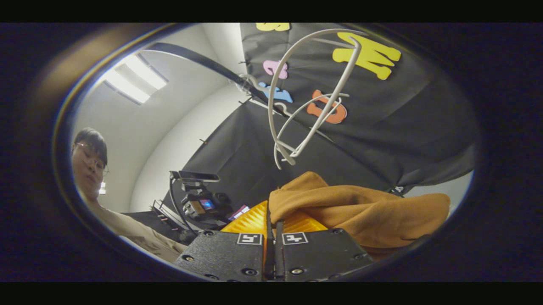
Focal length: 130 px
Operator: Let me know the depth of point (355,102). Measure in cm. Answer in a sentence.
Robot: I'd estimate 48.7cm.
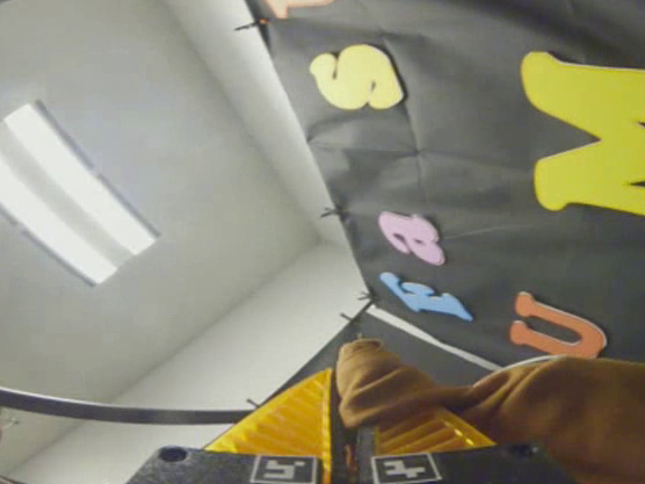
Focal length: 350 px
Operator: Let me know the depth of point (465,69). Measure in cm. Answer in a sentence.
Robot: I'd estimate 43.4cm.
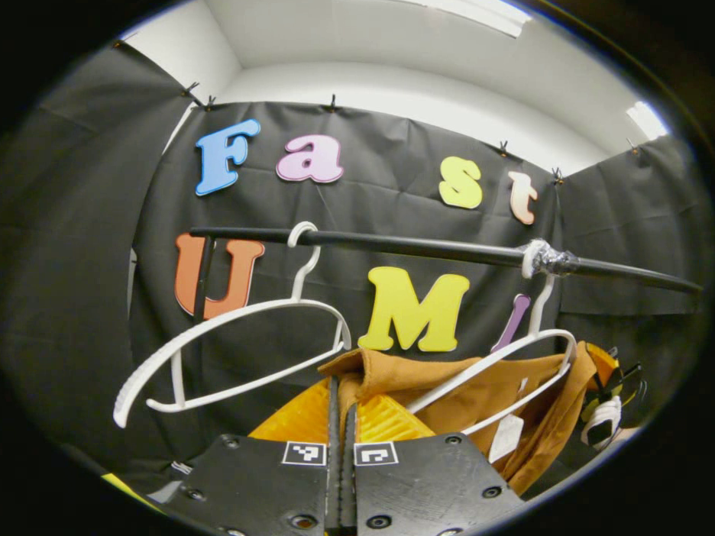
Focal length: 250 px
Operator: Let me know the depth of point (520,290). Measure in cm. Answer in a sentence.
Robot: I'd estimate 73.9cm.
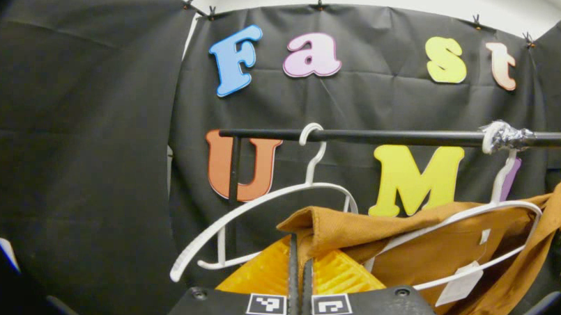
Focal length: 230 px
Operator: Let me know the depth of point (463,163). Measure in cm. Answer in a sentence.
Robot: I'd estimate 56.0cm.
